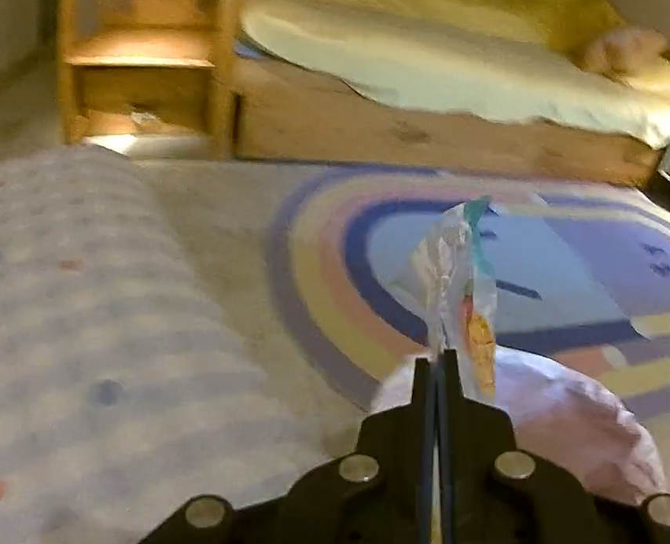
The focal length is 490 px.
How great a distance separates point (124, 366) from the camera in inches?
7.91

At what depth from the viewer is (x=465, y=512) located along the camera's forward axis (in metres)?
0.069

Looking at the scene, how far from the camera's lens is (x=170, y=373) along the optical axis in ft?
0.669

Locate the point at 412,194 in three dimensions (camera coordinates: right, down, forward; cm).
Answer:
(20.0, -20.3, 124.4)

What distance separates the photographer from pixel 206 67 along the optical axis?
112.6 cm

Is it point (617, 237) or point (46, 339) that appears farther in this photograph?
point (617, 237)

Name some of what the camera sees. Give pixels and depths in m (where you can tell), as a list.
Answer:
- clear snack wrapper (462,292)
- table (41,324): 0.210 m

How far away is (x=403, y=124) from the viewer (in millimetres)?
1268

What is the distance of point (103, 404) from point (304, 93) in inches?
43.95

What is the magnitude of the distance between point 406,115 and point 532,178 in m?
0.503

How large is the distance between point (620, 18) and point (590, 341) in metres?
2.026

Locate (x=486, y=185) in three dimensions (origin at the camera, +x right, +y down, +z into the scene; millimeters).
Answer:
(439, -256, 1354)

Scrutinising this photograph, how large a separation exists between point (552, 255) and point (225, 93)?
92.2 centimetres

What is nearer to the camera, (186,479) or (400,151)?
(186,479)

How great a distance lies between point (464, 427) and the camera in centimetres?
8.9

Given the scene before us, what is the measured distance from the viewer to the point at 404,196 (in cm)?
123.8

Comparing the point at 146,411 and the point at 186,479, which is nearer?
the point at 186,479

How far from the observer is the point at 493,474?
0.240 feet
